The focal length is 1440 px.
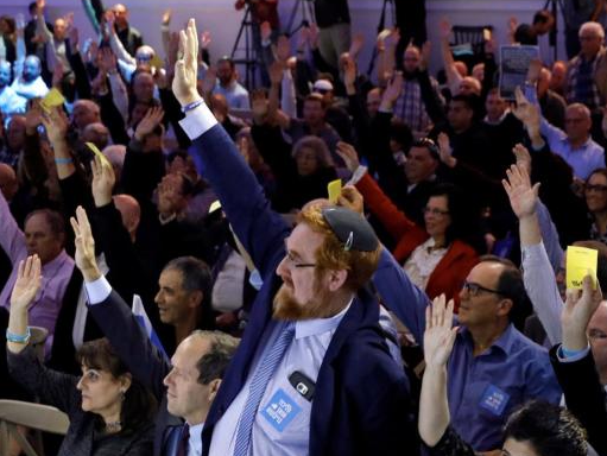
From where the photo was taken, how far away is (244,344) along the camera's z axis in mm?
3304

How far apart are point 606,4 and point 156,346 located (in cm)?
820

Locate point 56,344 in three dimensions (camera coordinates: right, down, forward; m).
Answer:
(-0.89, 0.42, 5.28)

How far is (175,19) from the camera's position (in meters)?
16.3

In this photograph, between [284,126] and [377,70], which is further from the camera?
[377,70]

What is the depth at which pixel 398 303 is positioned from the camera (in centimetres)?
377

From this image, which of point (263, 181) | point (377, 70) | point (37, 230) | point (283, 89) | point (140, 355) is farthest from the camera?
point (377, 70)

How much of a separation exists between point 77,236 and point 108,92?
20.2ft

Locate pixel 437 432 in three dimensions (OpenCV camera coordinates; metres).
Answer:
(0.31, 0.47, 3.30)

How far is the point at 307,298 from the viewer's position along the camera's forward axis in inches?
126

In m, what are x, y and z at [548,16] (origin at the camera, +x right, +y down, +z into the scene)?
(1.98, -1.71, 11.61)

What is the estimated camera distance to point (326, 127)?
8.60 m

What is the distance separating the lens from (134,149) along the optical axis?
731cm

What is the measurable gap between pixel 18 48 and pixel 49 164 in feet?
19.3

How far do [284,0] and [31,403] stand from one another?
11392 mm

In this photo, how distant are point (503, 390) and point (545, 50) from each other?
9.27 m

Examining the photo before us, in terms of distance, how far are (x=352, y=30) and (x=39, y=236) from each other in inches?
375

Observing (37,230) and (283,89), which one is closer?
(37,230)

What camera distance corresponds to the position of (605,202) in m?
5.79

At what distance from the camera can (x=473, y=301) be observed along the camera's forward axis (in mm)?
4172

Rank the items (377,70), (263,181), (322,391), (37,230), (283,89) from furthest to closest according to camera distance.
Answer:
(377,70) > (283,89) > (263,181) > (37,230) > (322,391)

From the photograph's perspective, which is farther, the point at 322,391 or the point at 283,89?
the point at 283,89

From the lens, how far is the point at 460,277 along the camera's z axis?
5367 millimetres
